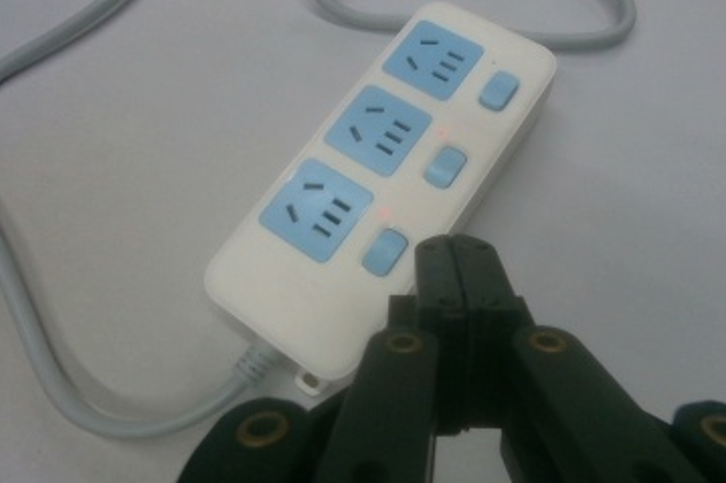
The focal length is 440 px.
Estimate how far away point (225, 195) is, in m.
0.209
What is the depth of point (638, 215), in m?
0.195
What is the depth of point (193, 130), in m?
0.221
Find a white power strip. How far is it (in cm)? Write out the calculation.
Pixel: (387, 178)
Edges: (266, 338), (497, 27)
Apparent size = √((497 − 266)² + (338 − 27)²) = 387 px
True size ≈ 16.4 cm
Depth = focal length × true size / apparent size = 440 × 16.4 / 387 = 18.6 cm
